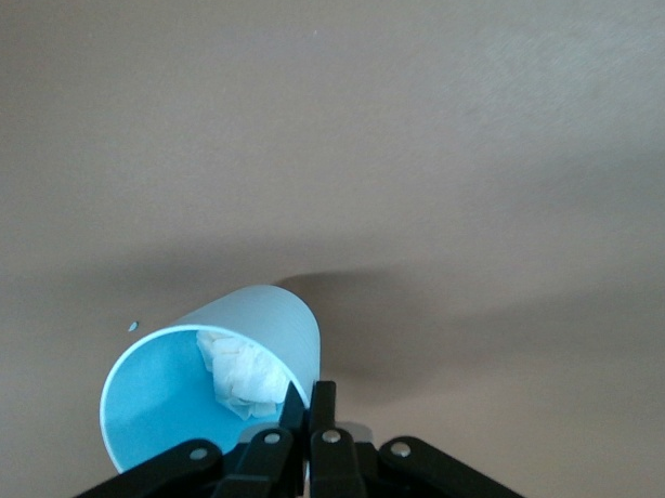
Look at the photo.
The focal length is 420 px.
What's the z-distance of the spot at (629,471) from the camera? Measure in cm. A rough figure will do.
Close to 23 cm.
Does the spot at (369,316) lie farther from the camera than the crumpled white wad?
yes
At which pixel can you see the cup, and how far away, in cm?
(214,391), 20 cm
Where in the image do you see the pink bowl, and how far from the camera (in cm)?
I'd need a view that shows the pink bowl, and this one doesn't.
